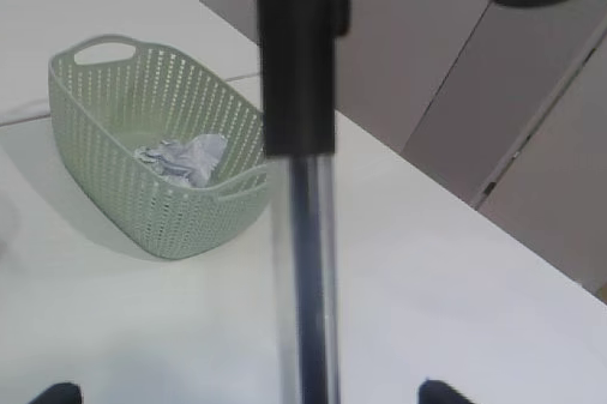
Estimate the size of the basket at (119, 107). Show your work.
Actual size ≈ 22.6 cm
Edge pixels: (69, 49), (247, 227)
Apparent size = √((247 − 69)² + (227 − 49)²) = 252 px
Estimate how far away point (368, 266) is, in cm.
57.8
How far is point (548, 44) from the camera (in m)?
1.442
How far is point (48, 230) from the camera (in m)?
0.498
